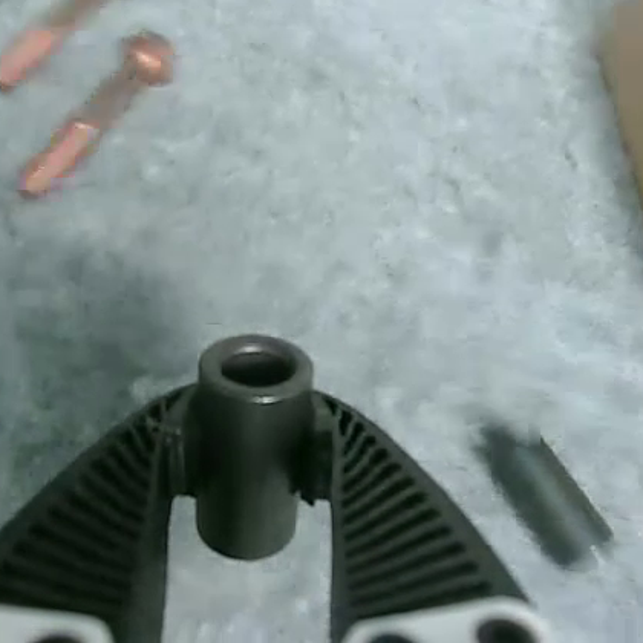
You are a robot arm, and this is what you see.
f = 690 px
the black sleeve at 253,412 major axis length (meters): 0.039
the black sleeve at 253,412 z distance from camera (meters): 0.106
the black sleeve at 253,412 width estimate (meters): 0.021
